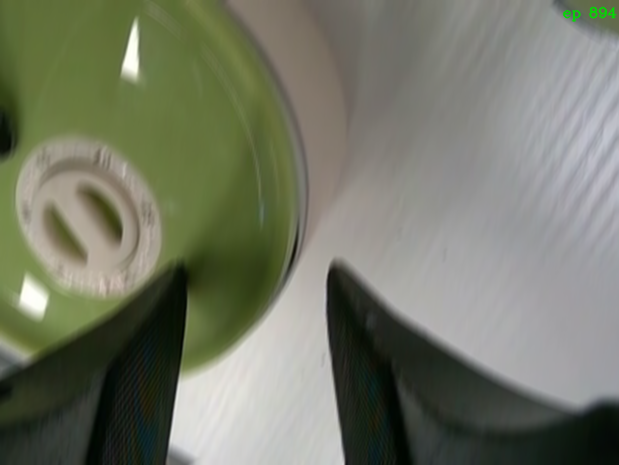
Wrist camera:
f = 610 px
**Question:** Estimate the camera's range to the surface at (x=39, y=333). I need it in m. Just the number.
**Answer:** 0.168

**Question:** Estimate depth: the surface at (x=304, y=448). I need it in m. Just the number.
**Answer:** 0.255

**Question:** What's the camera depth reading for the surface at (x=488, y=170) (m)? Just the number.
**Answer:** 0.189

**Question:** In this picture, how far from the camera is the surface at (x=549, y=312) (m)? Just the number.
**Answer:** 0.203

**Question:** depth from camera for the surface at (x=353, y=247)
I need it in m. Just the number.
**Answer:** 0.211

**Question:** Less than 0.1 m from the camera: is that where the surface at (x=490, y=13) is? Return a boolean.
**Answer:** false

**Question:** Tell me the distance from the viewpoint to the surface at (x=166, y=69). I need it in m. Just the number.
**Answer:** 0.126

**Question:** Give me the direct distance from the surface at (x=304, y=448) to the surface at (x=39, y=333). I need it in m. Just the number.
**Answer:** 0.128

